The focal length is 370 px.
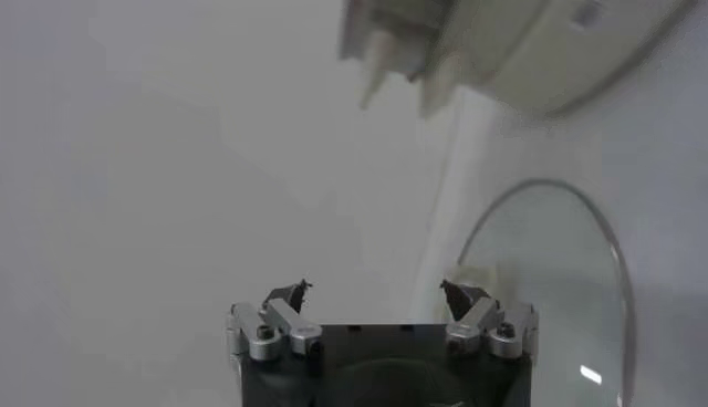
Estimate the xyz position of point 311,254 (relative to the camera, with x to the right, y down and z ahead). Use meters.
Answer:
(-0.080, 0.090, 0.659)

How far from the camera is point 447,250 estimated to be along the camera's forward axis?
53.9 cm

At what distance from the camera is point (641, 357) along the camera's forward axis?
211mm

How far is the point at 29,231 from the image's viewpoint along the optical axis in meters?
0.606

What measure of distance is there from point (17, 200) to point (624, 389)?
2.725ft

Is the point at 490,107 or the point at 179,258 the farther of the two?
the point at 179,258

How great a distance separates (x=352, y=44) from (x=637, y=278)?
260 mm

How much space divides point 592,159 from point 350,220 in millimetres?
431

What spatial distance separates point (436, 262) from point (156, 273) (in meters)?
0.478

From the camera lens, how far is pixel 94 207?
612mm

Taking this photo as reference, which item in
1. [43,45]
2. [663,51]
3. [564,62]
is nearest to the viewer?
[663,51]

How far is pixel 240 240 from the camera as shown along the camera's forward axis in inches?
25.26

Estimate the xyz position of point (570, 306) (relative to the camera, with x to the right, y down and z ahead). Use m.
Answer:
(0.163, 0.077, 0.274)

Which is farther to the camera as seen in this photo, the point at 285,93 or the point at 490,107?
the point at 285,93

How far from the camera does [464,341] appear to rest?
6.09 inches

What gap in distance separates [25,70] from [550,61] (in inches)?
29.95

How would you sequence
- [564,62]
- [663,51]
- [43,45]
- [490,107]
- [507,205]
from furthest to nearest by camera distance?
[43,45] → [490,107] → [507,205] → [564,62] → [663,51]

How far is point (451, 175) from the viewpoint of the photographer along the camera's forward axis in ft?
1.918

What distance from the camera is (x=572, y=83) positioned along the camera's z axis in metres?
0.298

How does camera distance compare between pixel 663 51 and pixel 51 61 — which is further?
pixel 51 61

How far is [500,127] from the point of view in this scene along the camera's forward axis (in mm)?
453

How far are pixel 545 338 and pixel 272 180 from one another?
484mm

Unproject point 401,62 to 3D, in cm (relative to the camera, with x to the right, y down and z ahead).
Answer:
(3.8, -11.9, 30.4)
